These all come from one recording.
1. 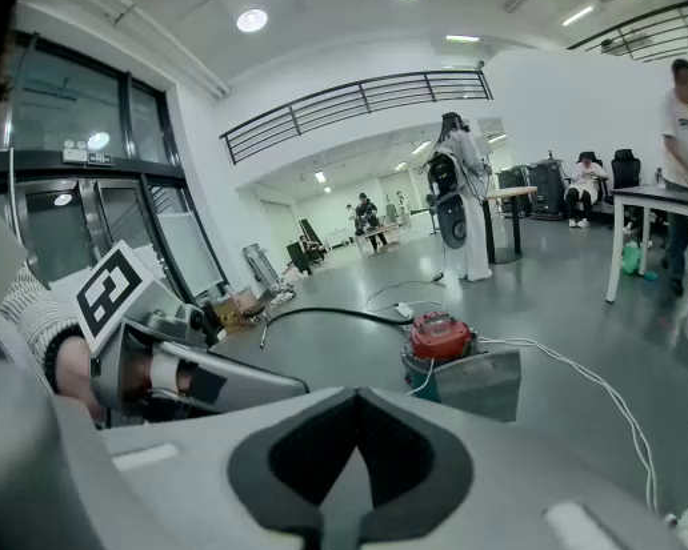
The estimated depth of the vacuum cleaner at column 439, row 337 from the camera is 2.1 ft.
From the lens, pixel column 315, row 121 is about 12.0 ft away.
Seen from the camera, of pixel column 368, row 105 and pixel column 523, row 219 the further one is pixel column 368, row 105.
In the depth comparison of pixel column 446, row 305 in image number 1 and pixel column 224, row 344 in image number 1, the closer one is pixel column 446, row 305 in image number 1.
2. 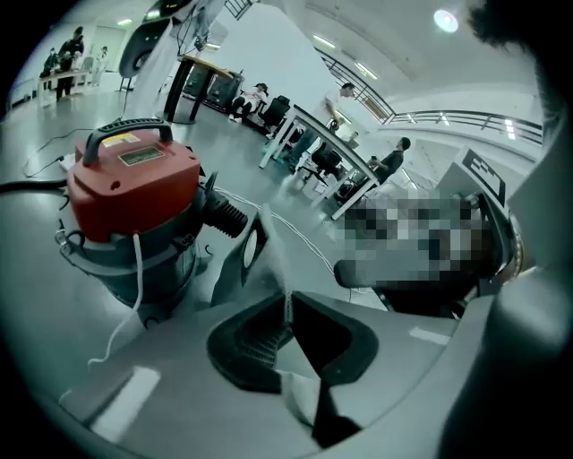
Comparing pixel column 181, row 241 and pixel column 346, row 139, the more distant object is pixel column 346, row 139.
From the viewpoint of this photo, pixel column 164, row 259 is 0.5 ft away.
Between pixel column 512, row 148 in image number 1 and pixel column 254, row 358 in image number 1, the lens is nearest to pixel column 254, row 358 in image number 1.
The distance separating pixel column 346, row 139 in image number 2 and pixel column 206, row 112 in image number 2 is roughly 11.5 ft.
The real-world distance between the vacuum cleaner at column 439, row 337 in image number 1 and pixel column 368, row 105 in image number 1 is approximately 15.6 ft.
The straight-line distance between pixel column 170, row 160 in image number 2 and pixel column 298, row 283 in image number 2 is 2.3 ft.
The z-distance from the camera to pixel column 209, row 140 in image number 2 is 3.9 ft.
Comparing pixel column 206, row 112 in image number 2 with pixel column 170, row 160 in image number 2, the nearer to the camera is pixel column 170, row 160 in image number 2.
